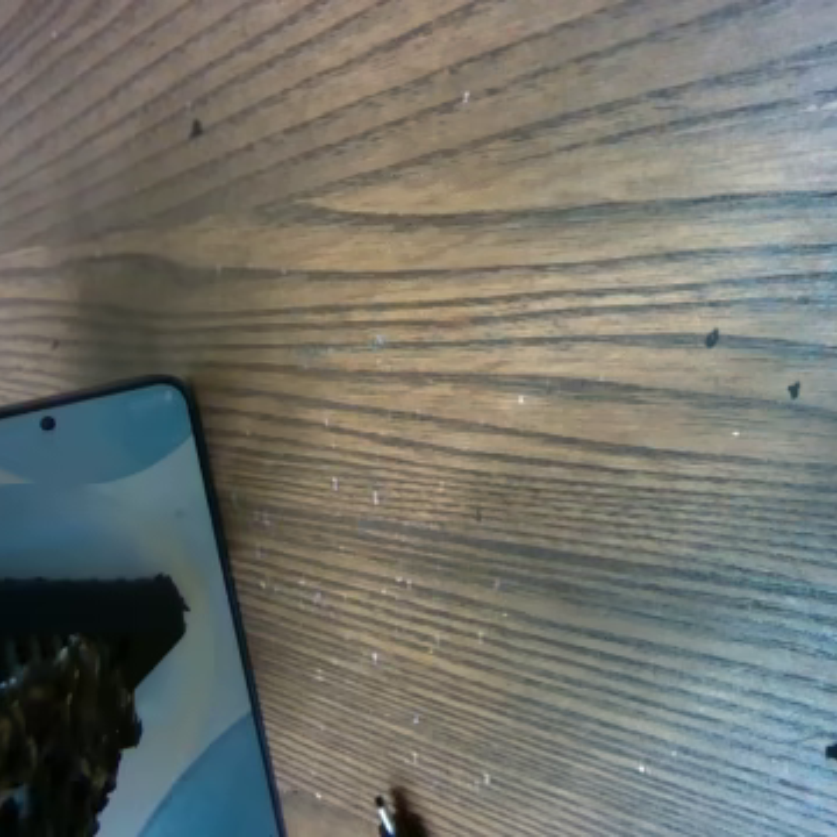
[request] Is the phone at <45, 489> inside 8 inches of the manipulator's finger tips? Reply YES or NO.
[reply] YES
